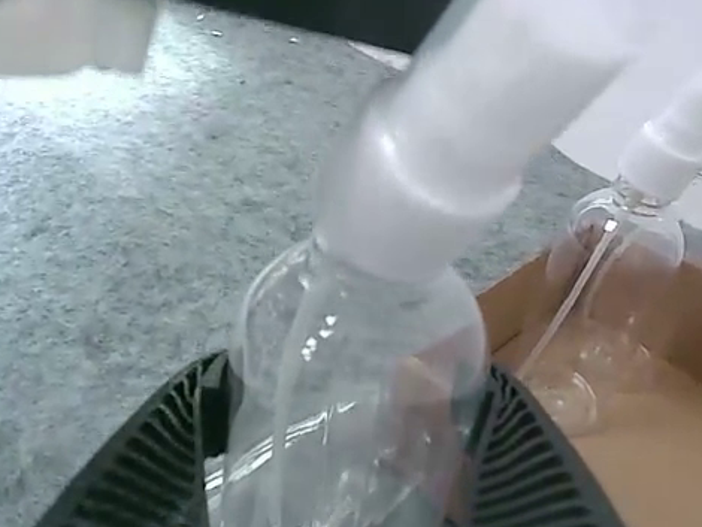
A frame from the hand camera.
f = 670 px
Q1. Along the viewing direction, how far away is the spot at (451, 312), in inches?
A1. Around 4.7 inches.

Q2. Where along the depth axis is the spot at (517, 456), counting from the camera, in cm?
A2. I'd estimate 10.4 centimetres.

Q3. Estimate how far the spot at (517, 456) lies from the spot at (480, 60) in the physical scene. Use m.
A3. The distance is about 0.059 metres.

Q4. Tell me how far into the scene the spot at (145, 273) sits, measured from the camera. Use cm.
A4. Depth: 31.0 centimetres.

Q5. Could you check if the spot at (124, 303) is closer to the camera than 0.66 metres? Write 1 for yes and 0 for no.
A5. 1

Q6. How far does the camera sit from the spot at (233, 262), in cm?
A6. Maybe 32.6 centimetres.

